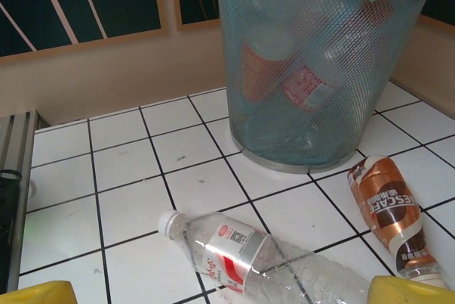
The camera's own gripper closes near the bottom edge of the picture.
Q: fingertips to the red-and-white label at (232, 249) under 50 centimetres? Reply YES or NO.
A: YES
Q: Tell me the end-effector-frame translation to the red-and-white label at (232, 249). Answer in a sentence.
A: It's 2 centimetres right, 11 centimetres down and 16 centimetres forward in the gripper's frame.
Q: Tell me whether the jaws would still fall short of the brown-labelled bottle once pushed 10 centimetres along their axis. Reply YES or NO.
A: YES
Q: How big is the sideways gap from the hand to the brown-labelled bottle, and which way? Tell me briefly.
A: Roughly 19 centimetres right.
